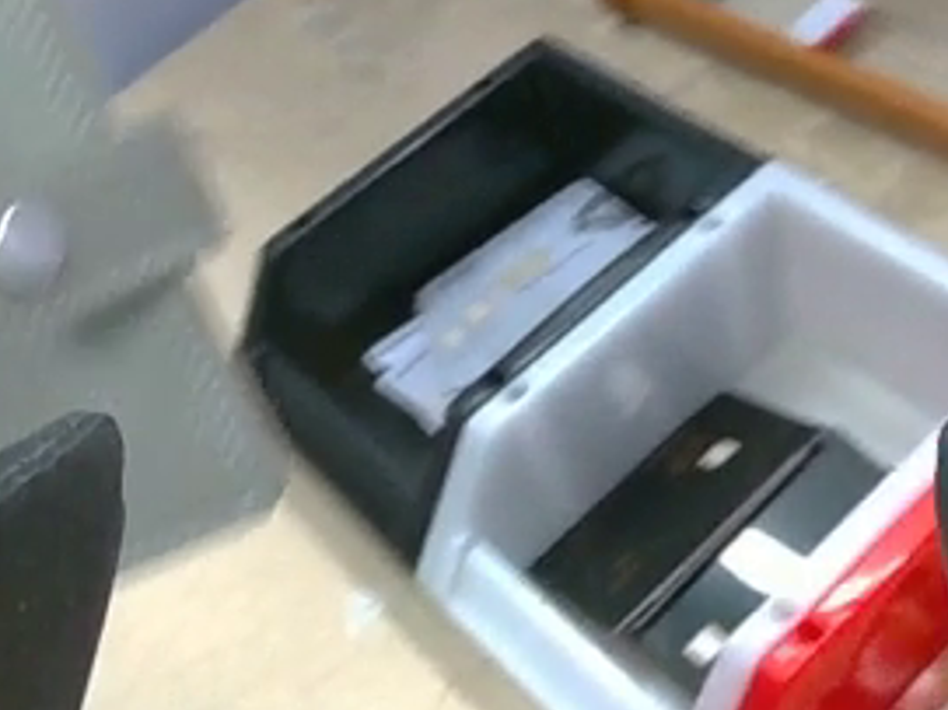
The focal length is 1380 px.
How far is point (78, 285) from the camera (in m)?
0.195
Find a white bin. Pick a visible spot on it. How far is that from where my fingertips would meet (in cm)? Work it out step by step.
Where the fingertips would meet: at (526, 440), depth ≈ 15.0 cm
White bin: at (788, 302), depth ≈ 50.0 cm
Ahead = object depth - fingertip depth = 50.0 - 15.0 = 35.0 cm
Right of the fingertips ≈ 9.2 cm
Down from the fingertips ≈ -1.3 cm
Straight-line distance = sqrt(ahead^2 + right^2 + down^2) = sqrt(35.0^2 + 9.2^2 + (-1.3)^2) = 36.2 cm
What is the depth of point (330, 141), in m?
0.655
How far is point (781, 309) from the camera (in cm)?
50.2
